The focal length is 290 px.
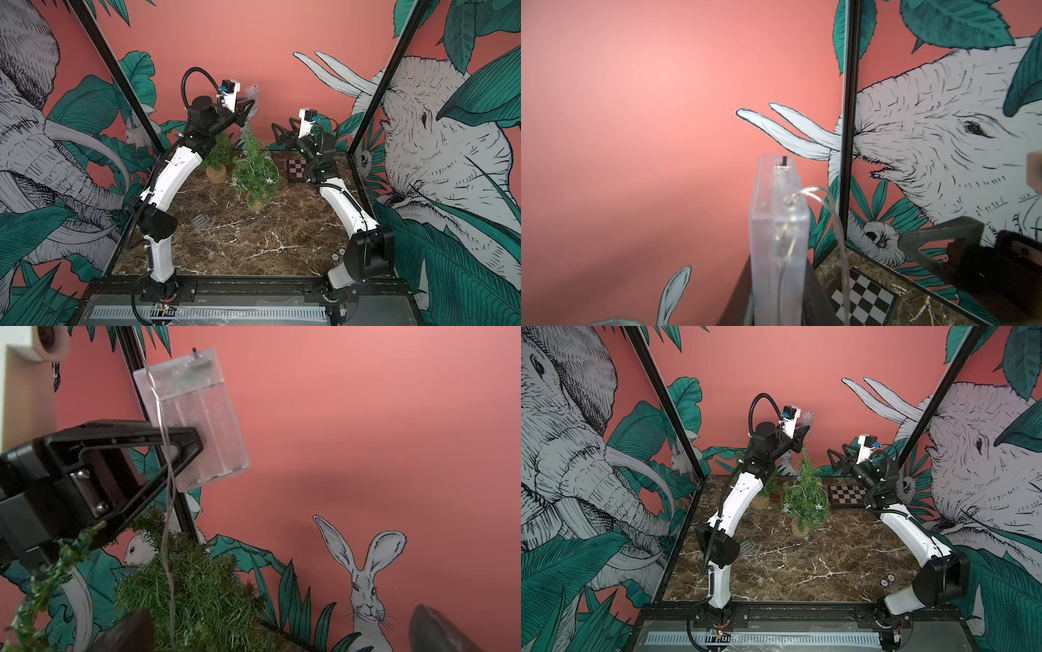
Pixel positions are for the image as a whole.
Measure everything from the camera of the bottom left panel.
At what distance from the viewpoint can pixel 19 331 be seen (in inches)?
6.10

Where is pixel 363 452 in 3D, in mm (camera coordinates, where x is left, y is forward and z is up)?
(-158, 428, 52)

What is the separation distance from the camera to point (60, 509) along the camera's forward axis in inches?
6.66

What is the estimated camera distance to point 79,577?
2.323ft

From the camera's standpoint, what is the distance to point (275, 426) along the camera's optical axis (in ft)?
1.737

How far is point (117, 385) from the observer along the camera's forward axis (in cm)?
73.2

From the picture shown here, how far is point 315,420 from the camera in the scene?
18.31 inches

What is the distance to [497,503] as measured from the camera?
0.331 m

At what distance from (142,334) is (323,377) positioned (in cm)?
52.6

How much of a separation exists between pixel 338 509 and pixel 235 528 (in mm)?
314

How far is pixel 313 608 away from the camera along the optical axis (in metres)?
0.635

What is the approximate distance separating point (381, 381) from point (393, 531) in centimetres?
21.2

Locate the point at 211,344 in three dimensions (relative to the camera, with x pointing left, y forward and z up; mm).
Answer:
(97, 568, 273)

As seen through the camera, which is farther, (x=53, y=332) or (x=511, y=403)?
(x=511, y=403)

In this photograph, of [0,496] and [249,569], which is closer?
[0,496]

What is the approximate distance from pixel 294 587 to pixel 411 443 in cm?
39.9

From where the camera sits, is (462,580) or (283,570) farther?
(283,570)
